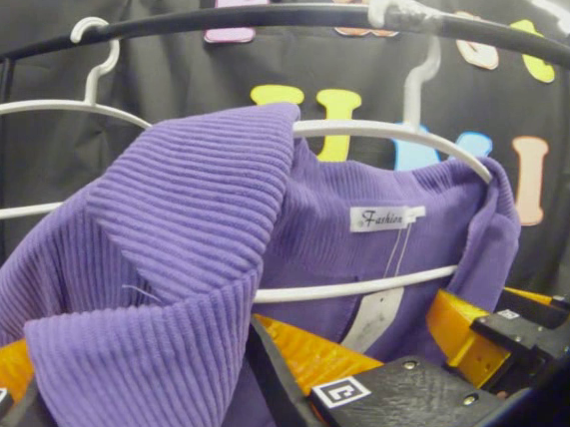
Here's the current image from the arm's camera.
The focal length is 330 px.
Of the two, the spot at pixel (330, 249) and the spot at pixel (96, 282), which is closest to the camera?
spot at pixel (96, 282)
